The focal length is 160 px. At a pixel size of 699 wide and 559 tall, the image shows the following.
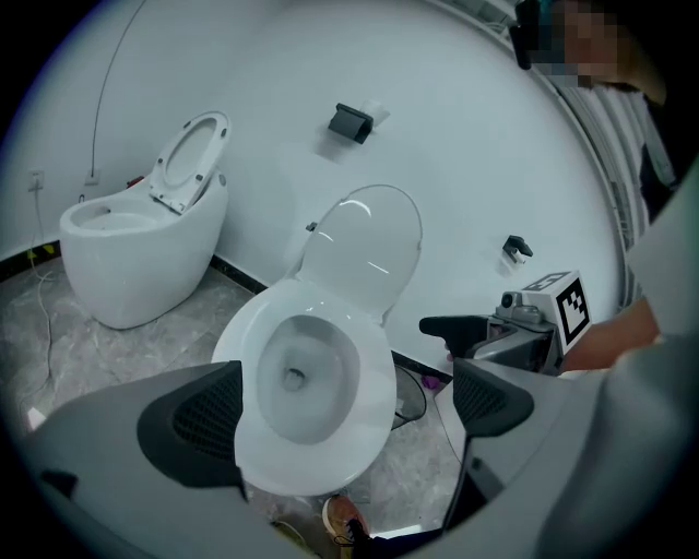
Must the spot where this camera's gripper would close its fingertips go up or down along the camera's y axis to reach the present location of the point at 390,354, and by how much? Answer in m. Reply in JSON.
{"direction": "down", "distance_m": 0.138}

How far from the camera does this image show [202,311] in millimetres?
613

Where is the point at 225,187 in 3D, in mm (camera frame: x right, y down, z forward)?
(-529, -389, 531)

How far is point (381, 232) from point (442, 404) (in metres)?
1.10

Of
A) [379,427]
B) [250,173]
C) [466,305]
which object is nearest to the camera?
[379,427]

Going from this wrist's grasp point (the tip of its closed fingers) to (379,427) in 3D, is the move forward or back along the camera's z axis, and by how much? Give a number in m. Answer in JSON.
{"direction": "forward", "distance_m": 0.121}

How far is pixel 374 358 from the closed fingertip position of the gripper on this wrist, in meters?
0.31

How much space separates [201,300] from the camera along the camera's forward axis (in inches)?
25.72

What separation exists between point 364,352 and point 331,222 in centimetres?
39.7

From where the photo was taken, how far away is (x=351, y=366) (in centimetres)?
42.1

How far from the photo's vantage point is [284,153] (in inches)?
27.14

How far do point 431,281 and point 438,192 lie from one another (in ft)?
1.55

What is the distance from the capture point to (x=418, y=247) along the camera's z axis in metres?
0.54

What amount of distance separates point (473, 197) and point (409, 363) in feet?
3.65

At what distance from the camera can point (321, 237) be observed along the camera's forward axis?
0.51 meters

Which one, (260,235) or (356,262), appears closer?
(356,262)

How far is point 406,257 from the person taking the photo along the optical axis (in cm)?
53.8

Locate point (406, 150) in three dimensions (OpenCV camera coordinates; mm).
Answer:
(264, -642, 665)

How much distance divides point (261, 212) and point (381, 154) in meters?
0.69

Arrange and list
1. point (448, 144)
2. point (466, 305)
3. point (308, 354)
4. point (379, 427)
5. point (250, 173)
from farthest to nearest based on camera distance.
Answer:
1. point (466, 305)
2. point (250, 173)
3. point (448, 144)
4. point (308, 354)
5. point (379, 427)

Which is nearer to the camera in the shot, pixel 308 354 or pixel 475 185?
pixel 308 354

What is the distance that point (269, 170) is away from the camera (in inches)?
28.37

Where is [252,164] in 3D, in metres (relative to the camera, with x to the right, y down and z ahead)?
(-0.544, -0.633, 0.706)

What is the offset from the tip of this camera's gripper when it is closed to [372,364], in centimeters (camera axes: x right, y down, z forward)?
(4.1, 15.0, 26.3)

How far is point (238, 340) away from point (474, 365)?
33.0cm

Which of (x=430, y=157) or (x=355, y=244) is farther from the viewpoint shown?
(x=430, y=157)

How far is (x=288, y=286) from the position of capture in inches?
15.98
